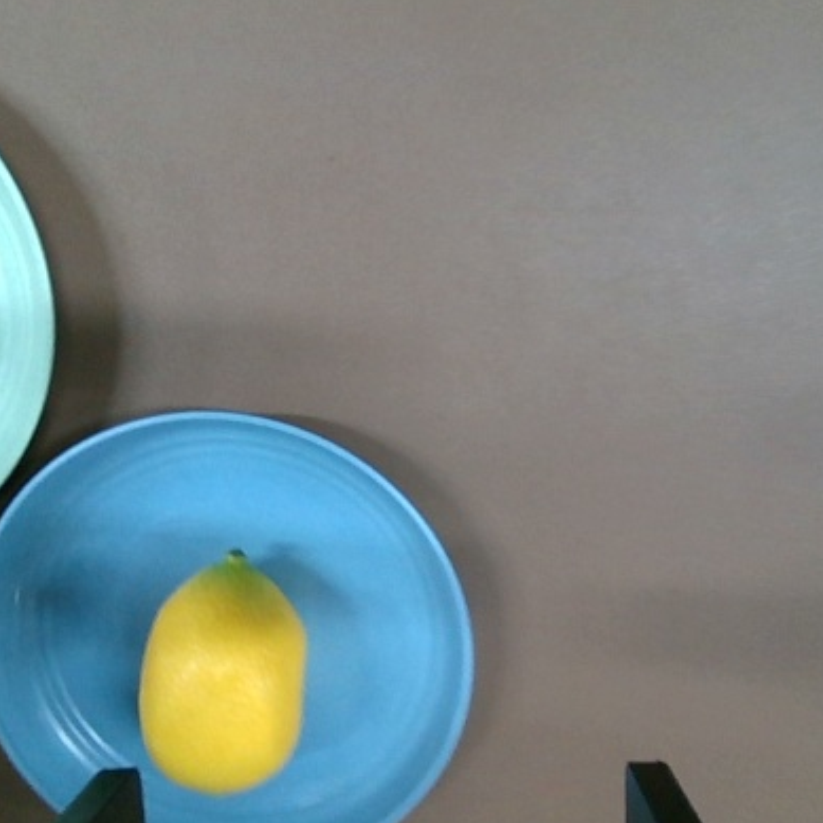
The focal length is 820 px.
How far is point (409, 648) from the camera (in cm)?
33.5
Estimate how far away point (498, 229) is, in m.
0.31
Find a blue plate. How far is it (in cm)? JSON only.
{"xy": [147, 504], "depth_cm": 32.5}
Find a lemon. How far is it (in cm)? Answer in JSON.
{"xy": [221, 673], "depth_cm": 28.4}
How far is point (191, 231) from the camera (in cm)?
31.1
